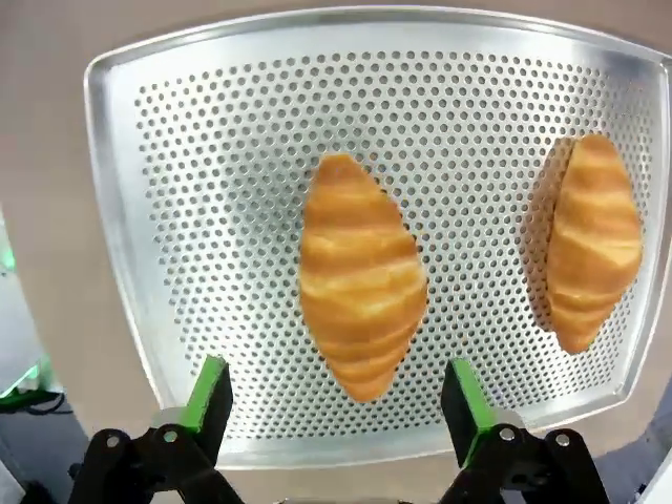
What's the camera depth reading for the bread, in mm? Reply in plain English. The camera is separated from the bread by 180mm.
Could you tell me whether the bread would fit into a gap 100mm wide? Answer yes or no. yes
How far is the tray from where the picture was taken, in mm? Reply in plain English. The estimated depth of the tray from the camera is 200mm.
